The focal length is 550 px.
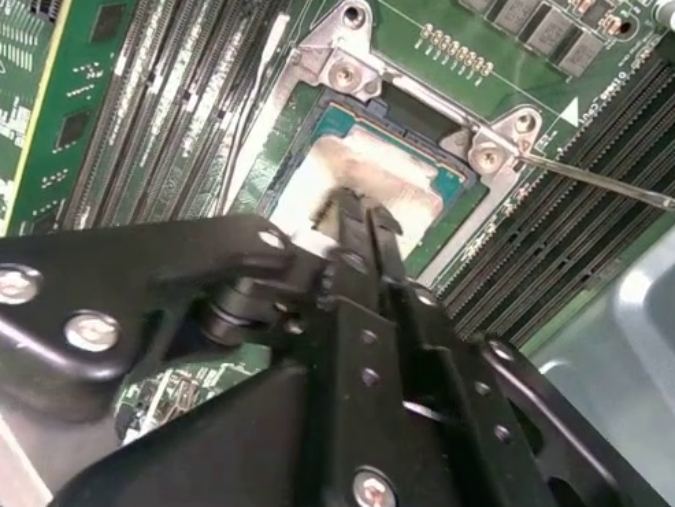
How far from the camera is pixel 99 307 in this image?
0.231ft

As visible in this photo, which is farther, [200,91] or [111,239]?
[200,91]

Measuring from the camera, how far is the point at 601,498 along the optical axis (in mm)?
94

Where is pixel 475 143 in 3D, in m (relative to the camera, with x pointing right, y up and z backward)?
(0.038, 0.030, -0.152)

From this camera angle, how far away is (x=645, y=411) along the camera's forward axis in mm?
156

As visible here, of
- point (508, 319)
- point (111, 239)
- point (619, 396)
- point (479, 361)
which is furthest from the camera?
point (508, 319)

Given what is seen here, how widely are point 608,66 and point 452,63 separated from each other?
4.1cm

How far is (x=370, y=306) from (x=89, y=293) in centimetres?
5.4

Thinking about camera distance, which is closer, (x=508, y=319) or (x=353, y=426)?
(x=353, y=426)

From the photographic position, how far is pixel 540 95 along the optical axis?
5.87 inches

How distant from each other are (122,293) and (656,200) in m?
0.102

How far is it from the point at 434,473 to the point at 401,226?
93 mm

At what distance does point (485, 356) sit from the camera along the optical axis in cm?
11.3

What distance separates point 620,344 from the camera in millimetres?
174

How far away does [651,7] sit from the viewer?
13.7 cm

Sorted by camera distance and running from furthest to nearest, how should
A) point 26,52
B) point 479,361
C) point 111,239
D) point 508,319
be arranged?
point 508,319 → point 26,52 → point 479,361 → point 111,239

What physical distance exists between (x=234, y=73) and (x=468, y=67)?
0.062 metres

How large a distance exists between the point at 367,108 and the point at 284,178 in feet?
0.105

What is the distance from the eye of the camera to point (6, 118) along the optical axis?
15.4 centimetres

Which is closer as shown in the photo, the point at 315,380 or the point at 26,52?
the point at 315,380

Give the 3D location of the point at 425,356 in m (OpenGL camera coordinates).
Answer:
(0.017, -0.020, -0.104)

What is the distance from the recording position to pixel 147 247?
0.088 metres

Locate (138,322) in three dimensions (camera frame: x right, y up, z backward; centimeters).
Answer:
(-2.7, -0.9, -7.2)
